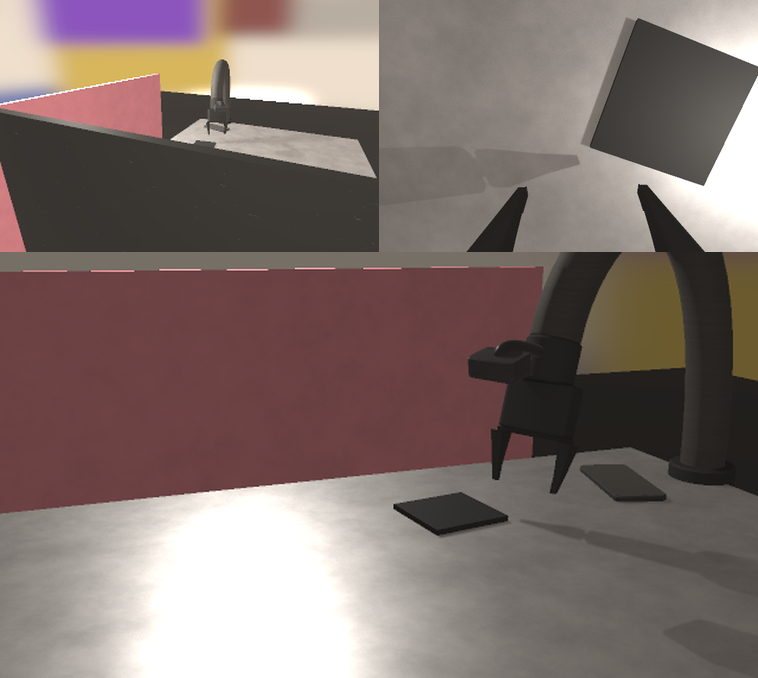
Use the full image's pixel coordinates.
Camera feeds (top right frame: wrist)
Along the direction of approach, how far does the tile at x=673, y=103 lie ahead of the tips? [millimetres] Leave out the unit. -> 48
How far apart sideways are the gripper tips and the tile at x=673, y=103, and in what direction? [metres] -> right 0.071
